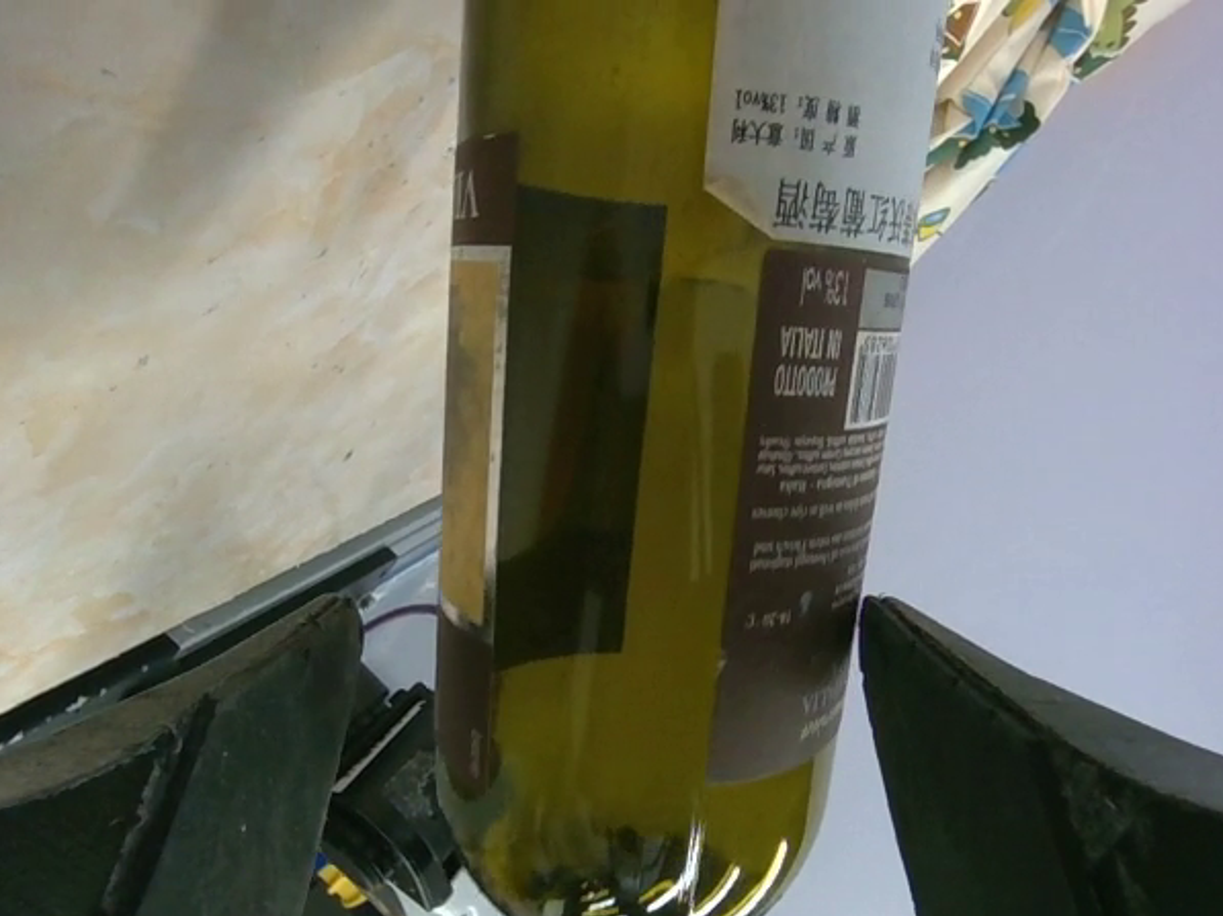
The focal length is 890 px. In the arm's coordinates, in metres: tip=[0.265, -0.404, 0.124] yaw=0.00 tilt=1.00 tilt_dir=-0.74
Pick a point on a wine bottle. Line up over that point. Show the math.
Wine bottle: at (695, 132)
Going straight down, the gripper lands at: (147, 199)
Offset right in the picture ≈ 0.050 m
Offset up in the picture ≈ 0.052 m
Picture right, in the arm's axes = (cos(yaw), sin(yaw)) = (cos(0.00), sin(0.00)) = (1.000, 0.000)
Picture up, in the arm's axes = (-sin(yaw), cos(yaw)) = (0.000, 1.000)
Move = offset right × picture right + offset up × picture up = 0.050 × (1.000, 0.000) + 0.052 × (0.000, 1.000) = (0.050, 0.052) m
New position = tip + move = (0.265, -0.404) + (0.050, 0.052) = (0.315, -0.352) m
Distance to move = √(0.050² + 0.052²) = 0.072 m
Lined up already (within 0.02 m)? 0.072 ≥ 0.02, so no
